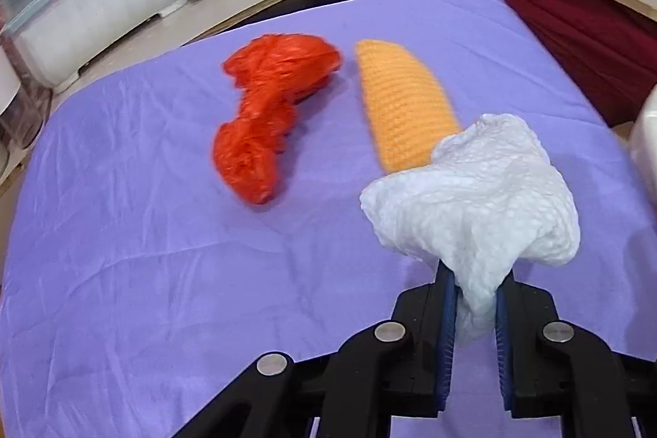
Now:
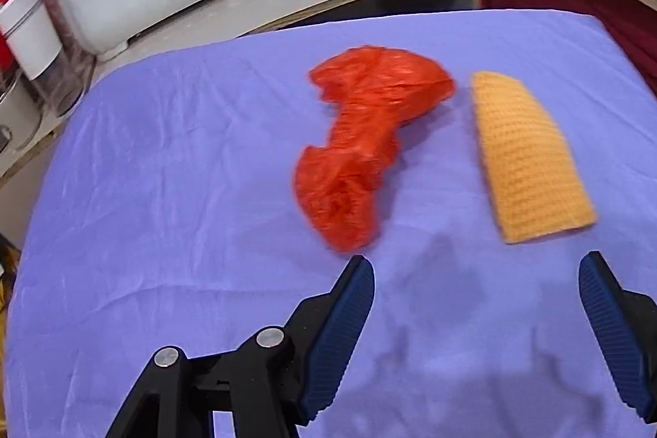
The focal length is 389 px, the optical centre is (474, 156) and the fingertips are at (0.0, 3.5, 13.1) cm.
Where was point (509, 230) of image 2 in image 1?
[390, 168]
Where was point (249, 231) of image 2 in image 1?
[184, 203]
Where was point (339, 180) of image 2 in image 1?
[243, 142]
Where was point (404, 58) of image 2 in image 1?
[295, 39]
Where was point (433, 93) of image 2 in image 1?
[321, 64]
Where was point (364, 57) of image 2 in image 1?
[263, 43]
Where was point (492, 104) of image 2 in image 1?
[374, 66]
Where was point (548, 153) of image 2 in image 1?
[423, 100]
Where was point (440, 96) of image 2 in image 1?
[328, 67]
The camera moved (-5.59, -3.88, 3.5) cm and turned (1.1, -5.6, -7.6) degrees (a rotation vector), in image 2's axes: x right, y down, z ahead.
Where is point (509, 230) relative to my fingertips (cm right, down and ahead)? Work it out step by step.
Match in image 1: (390, 168)
Lens distortion: small
Corrected for the turn = (390, 168) rotated by (-1.1, 5.6, 7.6) degrees = (428, 167)
Shift in x = 428 - 509 = -81 px
Pixels from centre = 428 - 474 = -46 px
Depth = (focal length * move right - pixels from centre * move ahead) / shift = (389 * (-5.59) - (-46) * 3.5) / (-81) = (-2174.51 - (-161)) / (-81) = -2013.51 / (-81) = 24.9 cm
Right of the camera = (x - centre x) * depth / focal length = (509 - 474) * 24.9 / 389 = 2.2 cm
Down from the camera = (y - centre y) * depth / focal length = (230 - 156) * 24.9 / 389 = 4.7 cm
From the fingertips = (right, down, depth) - fingertips = (2.2, 4.7, 24.9) - (0.0, 3.5, 13.1) = (2.2, 1.2, 11.8) cm
Would closing now pinch that exact spot? no
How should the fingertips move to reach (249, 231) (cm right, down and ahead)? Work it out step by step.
Match in image 1: (184, 203)
Lens distortion: too large to triangulate
Depth by eye: about 23.3 cm
Right of the camera: about -15.5 cm
Down from the camera: about 5.3 cm
From the fingertips = (right, down, depth) - fingertips = (-15.5, 5.3, 23.3) - (0.0, 3.5, 13.1) = (-15.5, 1.8, 10.2) cm
Would closing now pinch that exact spot? no
